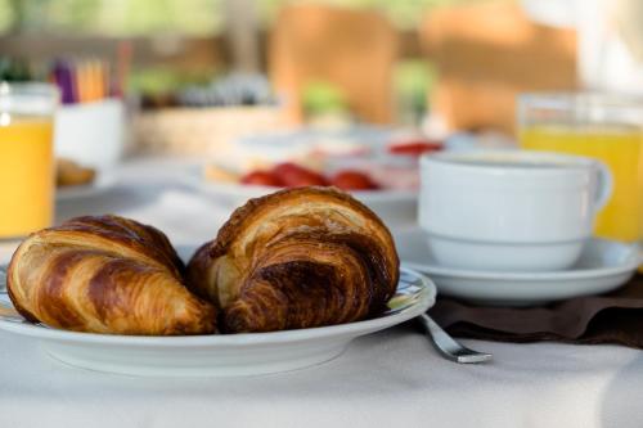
true distance the white ceramic plate located at (371, 198) to the white coffee cup located at (511, 207) (inches) = 12.0
distance from camera to the silver utensil located at (450, 345) (inches) = 36.6
dist the croissant crust located at (296, 262) to the silver utensil located at (450, 345) (inches) = 4.2
